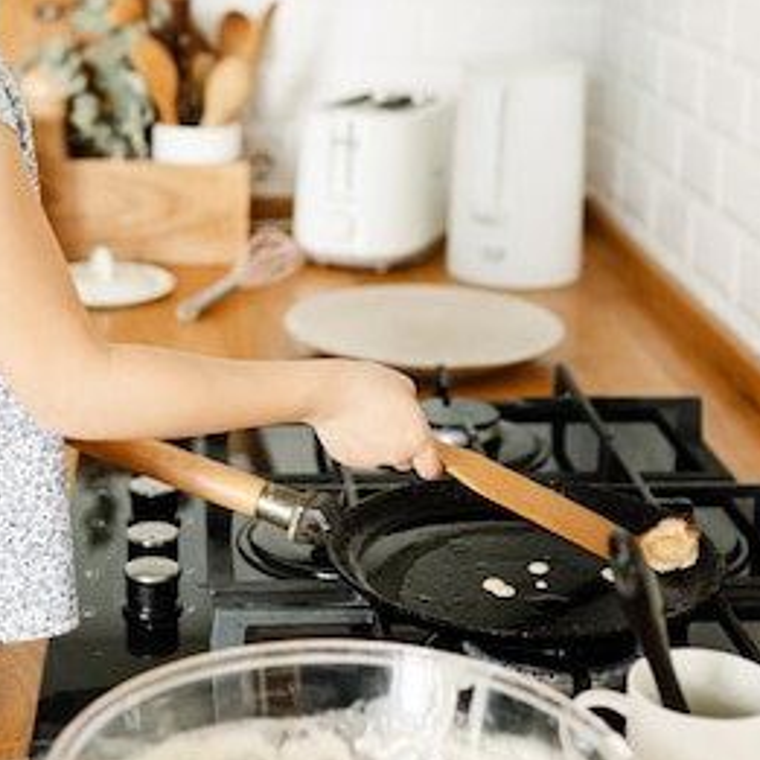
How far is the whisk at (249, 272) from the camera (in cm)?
218.8
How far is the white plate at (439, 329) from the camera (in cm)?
189.3
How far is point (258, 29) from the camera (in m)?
2.353
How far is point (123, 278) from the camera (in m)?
2.068
